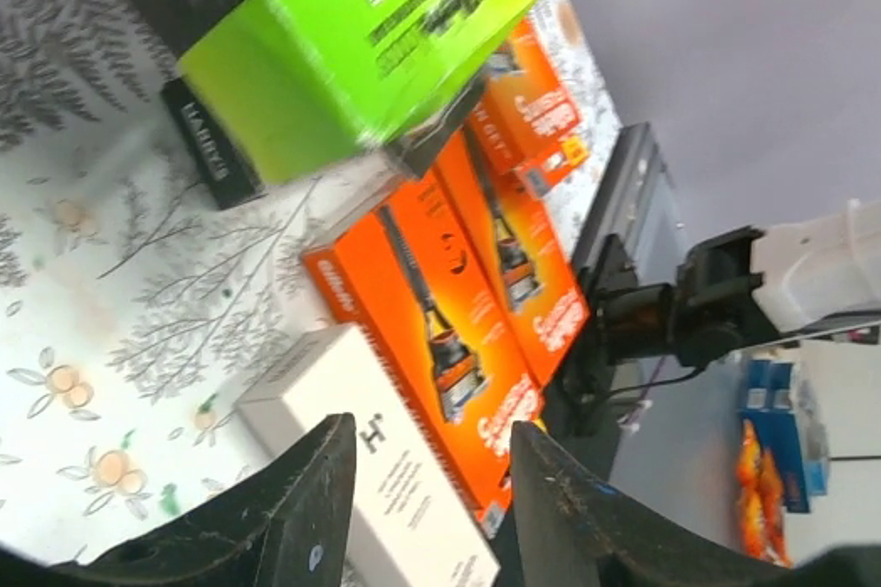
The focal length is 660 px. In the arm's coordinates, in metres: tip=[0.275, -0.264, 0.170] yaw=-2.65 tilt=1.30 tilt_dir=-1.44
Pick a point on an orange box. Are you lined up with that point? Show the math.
Orange box: at (395, 271)
Going straight down, the gripper lands at: (111, 464)
Error right in the image ~ 0.122 m
Error up in the image ~ 0.106 m
Image right, in the arm's axes = (cos(yaw), sin(yaw)) = (cos(-2.65), sin(-2.65)) = (-0.882, -0.472)
Image up, in the arm's axes = (-sin(yaw), cos(yaw)) = (0.472, -0.882)
Move = error right * image right + error up * image up = 0.122 * (-0.882, -0.472) + 0.106 * (0.472, -0.882) = (-0.058, -0.151) m
Target = tip + move = (0.275, -0.264) + (-0.058, -0.151) = (0.217, -0.415) m
Distance to move = sqrt((-0.058)**2 + (-0.151)**2) = 0.162 m
Lined up (within 0.02 m)? 0.162 >= 0.02, so no
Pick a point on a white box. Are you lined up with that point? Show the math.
White box: at (419, 552)
Going straight down, the gripper lands at: (111, 464)
Error right in the image ~ 0.136 m
Error up in the image ~ -0.034 m
Image right, in the arm's axes = (cos(yaw), sin(yaw)) = (cos(-2.65), sin(-2.65)) = (-0.882, -0.472)
Image up, in the arm's axes = (-sin(yaw), cos(yaw)) = (0.472, -0.882)
Move = error right * image right + error up * image up = 0.136 * (-0.882, -0.472) + (-0.034) * (0.472, -0.882) = (-0.136, -0.034) m
Target = tip + move = (0.275, -0.264) + (-0.136, -0.034) = (0.139, -0.298) m
Distance to move = sqrt((-0.136)**2 + (-0.034)**2) = 0.140 m
Lined up (within 0.02 m)? 0.140 >= 0.02, so no
